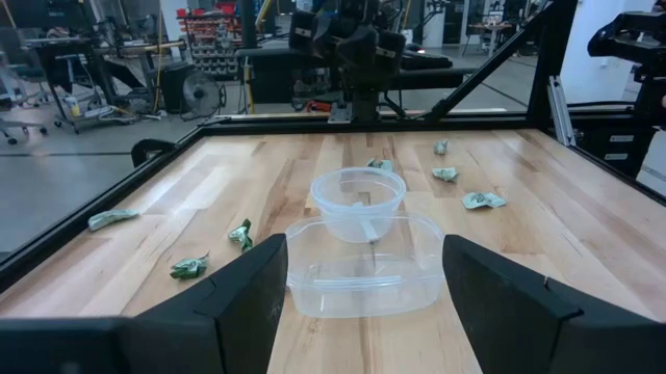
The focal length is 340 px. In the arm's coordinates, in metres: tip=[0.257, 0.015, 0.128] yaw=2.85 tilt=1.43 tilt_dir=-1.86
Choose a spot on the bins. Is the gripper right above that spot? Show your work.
Bins: pixel (364, 275)
Spot straight below the gripper: below the image
Offset right in the image: about 0.012 m
Offset up in the image: about 0.154 m
Image right, in the arm's axes = (cos(yaw), sin(yaw)) = (cos(2.85), sin(2.85)) = (-0.958, 0.287)
Image up, in the arm's axes = (-sin(yaw), cos(yaw)) = (-0.287, -0.958)
Move = offset right * image right + offset up * image up = 0.012 * (-0.958, 0.287) + 0.154 * (-0.287, -0.958) = (-0.056, -0.144) m
Goal = tip + move = (0.257, 0.015) + (-0.056, -0.144) = (0.201, -0.129) m
Length of the move = sqrt((-0.056)^2 + (-0.144)^2) = 0.155 m
Lined up (within 0.02 m)? 0.155 >= 0.02, so no
